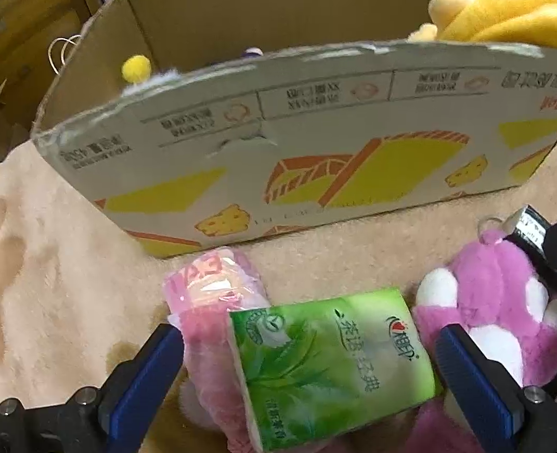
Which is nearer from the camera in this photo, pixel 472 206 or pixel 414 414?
pixel 414 414

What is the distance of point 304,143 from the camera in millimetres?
111

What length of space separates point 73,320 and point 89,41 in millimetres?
159

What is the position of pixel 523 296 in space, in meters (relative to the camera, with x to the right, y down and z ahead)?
(0.095, 0.027, 0.096)

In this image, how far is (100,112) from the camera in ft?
0.261

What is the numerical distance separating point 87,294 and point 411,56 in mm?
206

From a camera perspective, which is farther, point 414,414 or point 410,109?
point 414,414

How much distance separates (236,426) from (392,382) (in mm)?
68

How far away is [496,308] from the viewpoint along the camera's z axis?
0.100m

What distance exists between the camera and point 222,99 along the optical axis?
86 mm

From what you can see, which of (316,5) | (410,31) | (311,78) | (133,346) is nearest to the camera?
(311,78)

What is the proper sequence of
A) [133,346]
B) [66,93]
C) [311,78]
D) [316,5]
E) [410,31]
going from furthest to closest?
1. [410,31]
2. [316,5]
3. [133,346]
4. [66,93]
5. [311,78]

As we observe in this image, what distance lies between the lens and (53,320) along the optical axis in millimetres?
166

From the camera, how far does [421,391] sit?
100mm

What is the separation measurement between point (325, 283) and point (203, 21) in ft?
0.616

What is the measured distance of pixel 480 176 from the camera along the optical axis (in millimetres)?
150

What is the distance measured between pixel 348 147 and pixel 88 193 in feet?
0.342

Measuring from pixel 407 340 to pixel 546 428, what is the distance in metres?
0.070

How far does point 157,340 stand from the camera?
0.317 ft

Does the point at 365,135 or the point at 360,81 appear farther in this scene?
the point at 365,135

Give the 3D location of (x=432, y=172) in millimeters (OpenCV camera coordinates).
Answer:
(73, -27, 140)

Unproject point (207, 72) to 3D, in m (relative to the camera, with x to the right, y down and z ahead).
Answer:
(-0.020, -0.041, 0.077)

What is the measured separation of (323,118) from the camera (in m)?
0.100
